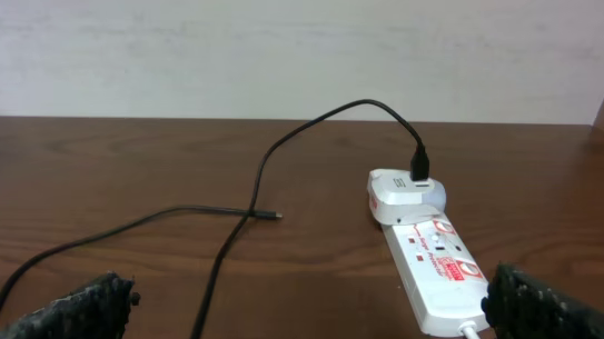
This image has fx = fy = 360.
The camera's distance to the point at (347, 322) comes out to 283 millimeters.
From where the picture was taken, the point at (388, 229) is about 358 millimeters away.
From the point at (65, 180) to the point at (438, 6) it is 572 millimeters.
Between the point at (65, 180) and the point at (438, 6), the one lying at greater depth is the point at (438, 6).
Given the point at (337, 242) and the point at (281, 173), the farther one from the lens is the point at (281, 173).
